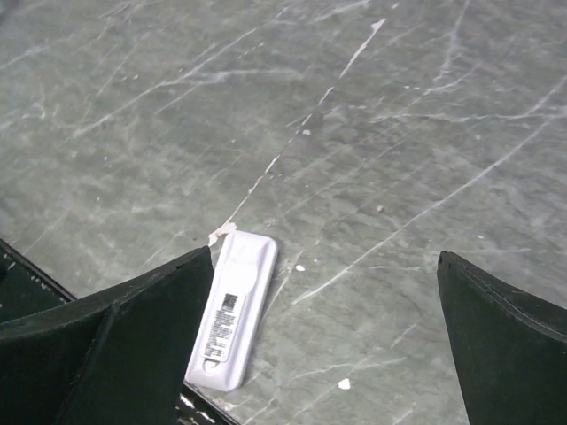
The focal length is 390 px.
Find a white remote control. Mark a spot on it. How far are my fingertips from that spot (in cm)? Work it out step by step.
Where the fingertips would meet: pixel (322, 259), depth ≈ 14.9 cm
White remote control: pixel (216, 367), depth ≈ 30.7 cm
Forward = object depth - fingertip depth = 30.7 - 14.9 = 15.8 cm
Right of the fingertips ≈ -9.1 cm
Down from the fingertips ≈ 10.8 cm
Total distance = √(forward² + right² + down²) = √(15.8² + (-9.1)² + 10.8²) = 21.2 cm
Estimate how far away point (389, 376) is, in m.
0.324
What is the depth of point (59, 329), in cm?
7.1
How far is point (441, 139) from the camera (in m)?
0.398
